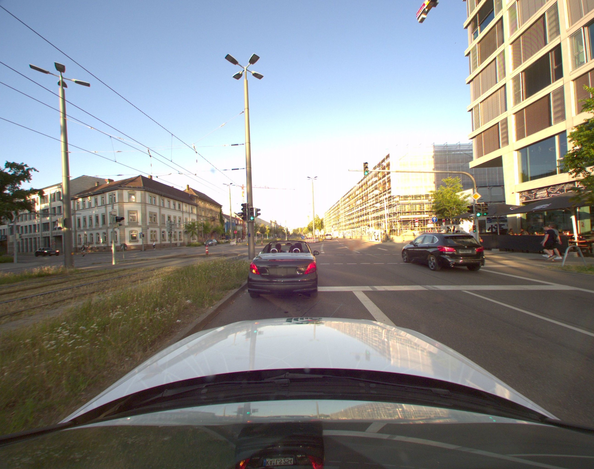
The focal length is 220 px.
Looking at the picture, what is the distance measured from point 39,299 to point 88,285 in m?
1.56

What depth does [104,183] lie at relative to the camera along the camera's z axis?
6026 centimetres

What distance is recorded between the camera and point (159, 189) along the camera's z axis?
52.3m

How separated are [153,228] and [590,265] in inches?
2269

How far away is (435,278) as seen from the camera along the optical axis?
24.8ft

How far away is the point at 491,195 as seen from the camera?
39.6 meters

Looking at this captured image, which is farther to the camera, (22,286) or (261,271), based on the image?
(22,286)

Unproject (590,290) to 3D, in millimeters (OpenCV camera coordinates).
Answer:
(7552, 1468, 5808)

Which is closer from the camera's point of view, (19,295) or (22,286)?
(19,295)

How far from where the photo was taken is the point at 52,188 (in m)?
53.9

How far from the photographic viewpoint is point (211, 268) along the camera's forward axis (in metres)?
7.72

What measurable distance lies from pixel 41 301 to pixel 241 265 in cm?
563

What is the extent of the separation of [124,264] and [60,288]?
8005mm

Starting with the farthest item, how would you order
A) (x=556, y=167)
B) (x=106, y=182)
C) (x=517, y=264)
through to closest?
(x=106, y=182) > (x=517, y=264) > (x=556, y=167)

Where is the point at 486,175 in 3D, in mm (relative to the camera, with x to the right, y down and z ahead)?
(44113, -13445, 52786)

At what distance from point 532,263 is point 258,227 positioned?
52.4 meters

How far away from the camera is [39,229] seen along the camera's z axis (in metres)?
57.1

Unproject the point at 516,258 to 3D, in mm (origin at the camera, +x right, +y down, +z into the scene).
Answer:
(11480, 1358, 11862)

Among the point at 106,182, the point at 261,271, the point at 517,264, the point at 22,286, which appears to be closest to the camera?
the point at 261,271

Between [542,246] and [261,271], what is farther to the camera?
[542,246]

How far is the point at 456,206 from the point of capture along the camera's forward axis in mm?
22420

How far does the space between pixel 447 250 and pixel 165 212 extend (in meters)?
57.7

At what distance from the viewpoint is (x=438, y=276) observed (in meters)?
7.86
